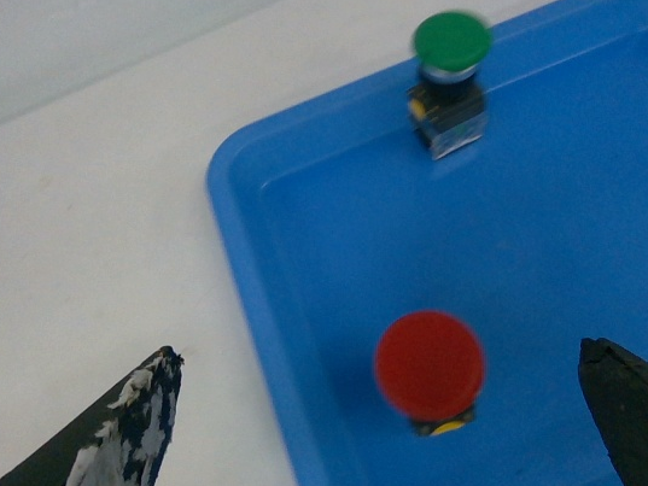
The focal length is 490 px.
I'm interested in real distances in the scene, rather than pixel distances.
Measured point to point, point x=163, y=285 and point x=442, y=433 are 7 inches apart.
The camera sees point x=44, y=74 at a depth of 16 inches.
The camera is separated from point x=136, y=444 by 3 inches.
The camera is separated from point x=634, y=358 by 3 inches.
